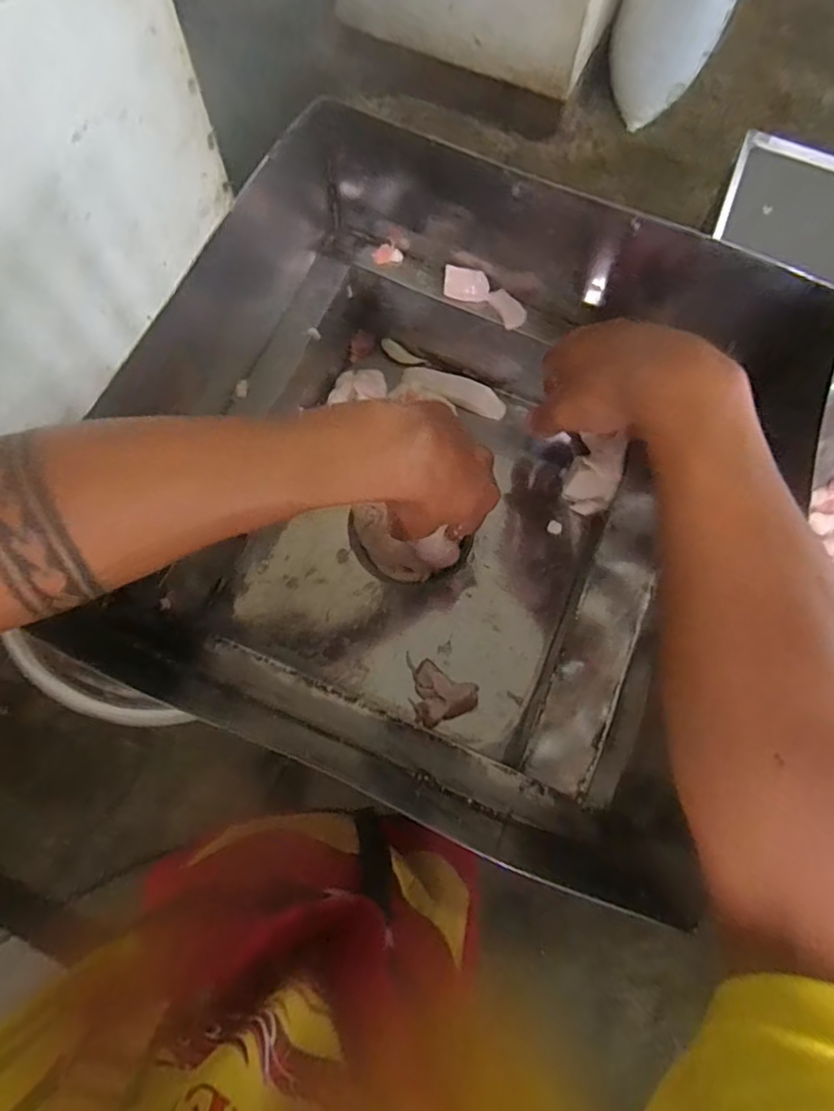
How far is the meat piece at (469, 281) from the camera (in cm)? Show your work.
Endpoints: (443, 285), (490, 285)
Real span ≈ 3.6 cm
Span in pixels = 490 - 443 = 47 px
Focal length ≈ 550 px
Distance from the camera = focal length * real span / span in pixels = 550 * 3.6 / 47 = 42.1 cm
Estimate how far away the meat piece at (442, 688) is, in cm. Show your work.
Endpoints: (429, 659), (429, 729)
Real span ≈ 5.2 cm
Span in pixels = 729 - 659 = 70 px
Distance from the camera = focal length * real span / span in pixels = 550 * 5.2 / 70 = 40.9 cm
